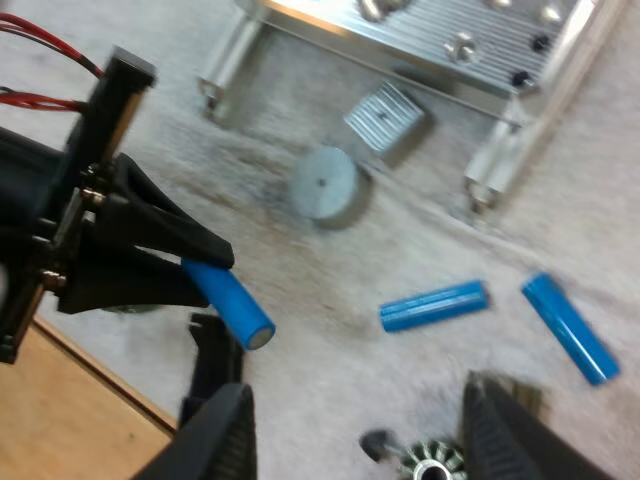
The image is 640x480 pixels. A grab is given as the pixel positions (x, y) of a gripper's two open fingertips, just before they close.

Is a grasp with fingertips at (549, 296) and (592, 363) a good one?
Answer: No

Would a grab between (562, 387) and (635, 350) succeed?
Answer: Yes

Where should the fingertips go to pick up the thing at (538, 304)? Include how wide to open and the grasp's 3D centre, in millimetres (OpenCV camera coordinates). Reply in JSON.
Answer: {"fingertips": [[538, 348], [601, 309]], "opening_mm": 40, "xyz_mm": [135, 45, 343]}

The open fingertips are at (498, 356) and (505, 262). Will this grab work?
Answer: No

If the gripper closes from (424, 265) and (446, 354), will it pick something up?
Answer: Yes

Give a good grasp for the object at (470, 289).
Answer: [[427, 277], [443, 340]]

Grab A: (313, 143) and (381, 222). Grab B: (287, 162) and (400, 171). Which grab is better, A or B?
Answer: A

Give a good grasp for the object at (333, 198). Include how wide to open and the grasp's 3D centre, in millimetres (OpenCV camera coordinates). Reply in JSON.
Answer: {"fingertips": [[333, 241], [342, 146]], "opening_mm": 69, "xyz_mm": [7, -39, 417]}

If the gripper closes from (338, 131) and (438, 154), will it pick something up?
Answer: Yes

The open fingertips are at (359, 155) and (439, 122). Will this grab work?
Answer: No

